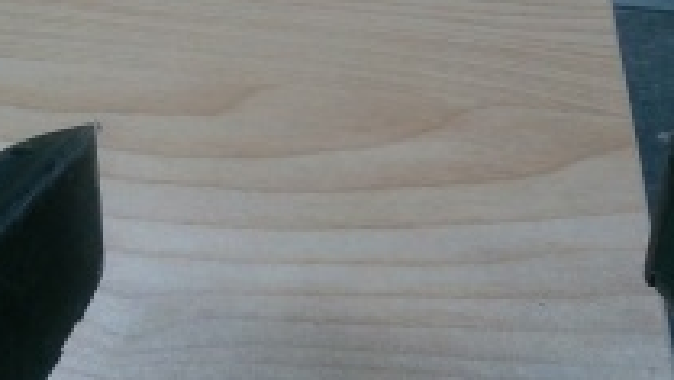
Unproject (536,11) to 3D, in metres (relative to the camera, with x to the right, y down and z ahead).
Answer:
(0.060, -0.054, 0.210)

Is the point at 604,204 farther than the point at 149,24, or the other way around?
the point at 149,24

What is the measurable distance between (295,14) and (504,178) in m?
0.09

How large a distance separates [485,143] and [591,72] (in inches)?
1.64

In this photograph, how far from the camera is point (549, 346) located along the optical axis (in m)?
0.14

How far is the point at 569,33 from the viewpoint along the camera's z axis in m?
0.20

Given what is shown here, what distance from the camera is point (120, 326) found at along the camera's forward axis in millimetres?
144

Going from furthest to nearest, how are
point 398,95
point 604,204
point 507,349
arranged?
point 398,95, point 604,204, point 507,349

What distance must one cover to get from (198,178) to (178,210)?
0.01m

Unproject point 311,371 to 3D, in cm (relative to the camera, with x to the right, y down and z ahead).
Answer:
(-0.5, 3.5, 13.8)

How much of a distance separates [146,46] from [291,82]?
4.7 centimetres

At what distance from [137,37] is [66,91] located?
2.8cm

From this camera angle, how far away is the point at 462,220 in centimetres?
16.0

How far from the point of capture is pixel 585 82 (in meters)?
0.19

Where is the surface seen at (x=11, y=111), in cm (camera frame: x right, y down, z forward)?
(-8.9, -2.2, 18.5)

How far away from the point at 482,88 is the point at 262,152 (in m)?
0.06

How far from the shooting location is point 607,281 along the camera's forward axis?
15.0 centimetres

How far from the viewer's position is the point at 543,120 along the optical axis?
18.0 cm

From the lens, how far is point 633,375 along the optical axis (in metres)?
0.14

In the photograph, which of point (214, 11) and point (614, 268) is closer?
point (614, 268)

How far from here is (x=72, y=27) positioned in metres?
0.21

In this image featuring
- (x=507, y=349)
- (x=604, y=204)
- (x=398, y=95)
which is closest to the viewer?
(x=507, y=349)

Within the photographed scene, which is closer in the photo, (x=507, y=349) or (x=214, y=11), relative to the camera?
(x=507, y=349)
